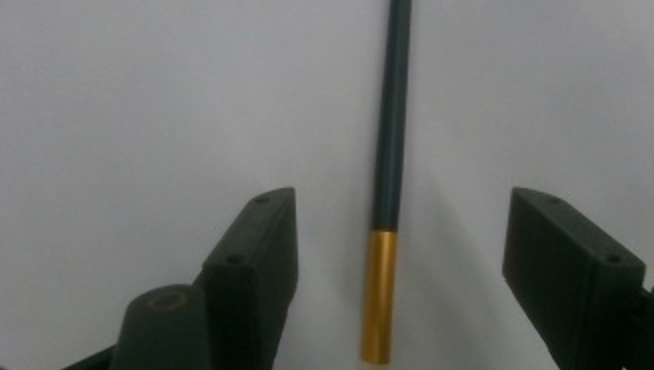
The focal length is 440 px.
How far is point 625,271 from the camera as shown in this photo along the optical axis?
0.209 ft

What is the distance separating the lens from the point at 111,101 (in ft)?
0.444

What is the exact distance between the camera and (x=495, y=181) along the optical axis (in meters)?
0.131

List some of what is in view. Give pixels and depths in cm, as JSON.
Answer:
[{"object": "slim dark pencil", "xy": [391, 101], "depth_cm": 13.0}]

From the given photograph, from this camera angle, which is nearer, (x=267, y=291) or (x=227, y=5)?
(x=267, y=291)

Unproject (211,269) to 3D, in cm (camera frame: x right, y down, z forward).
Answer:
(-1.7, 1.3, 6.7)

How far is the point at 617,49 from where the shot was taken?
135mm

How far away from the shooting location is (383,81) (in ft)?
0.441

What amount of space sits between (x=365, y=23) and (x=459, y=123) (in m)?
0.043

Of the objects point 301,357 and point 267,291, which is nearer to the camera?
point 267,291

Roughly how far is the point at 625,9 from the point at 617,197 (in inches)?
2.48

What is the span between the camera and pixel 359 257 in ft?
0.424

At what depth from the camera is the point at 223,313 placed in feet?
0.224

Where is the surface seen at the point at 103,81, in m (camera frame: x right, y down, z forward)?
(-0.066, -0.031, 0.136)

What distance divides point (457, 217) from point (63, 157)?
118 mm

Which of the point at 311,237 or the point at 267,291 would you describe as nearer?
the point at 267,291

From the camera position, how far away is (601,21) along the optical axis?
13.6 centimetres

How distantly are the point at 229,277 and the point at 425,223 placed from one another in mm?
77
